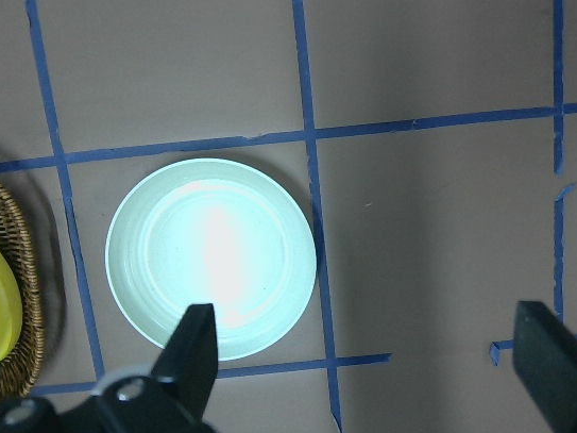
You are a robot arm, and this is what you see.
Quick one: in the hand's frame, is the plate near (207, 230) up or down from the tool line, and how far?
down: 6.1cm
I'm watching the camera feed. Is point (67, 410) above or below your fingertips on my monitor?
below
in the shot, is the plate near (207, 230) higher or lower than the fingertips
higher
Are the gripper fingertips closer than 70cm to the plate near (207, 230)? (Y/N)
Y
